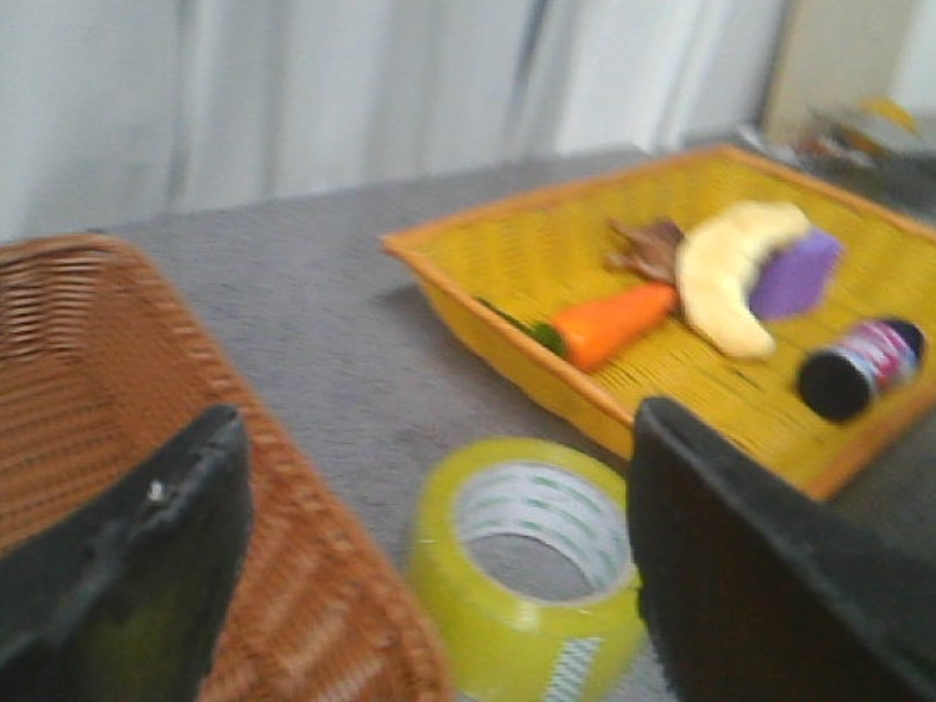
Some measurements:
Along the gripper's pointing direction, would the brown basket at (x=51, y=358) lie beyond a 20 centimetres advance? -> Yes
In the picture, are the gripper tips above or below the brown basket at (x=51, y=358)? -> Below
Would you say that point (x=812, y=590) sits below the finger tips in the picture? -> Yes
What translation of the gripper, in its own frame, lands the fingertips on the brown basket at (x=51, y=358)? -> Left: 0.205 metres / down: 0.138 metres / forward: 0.315 metres
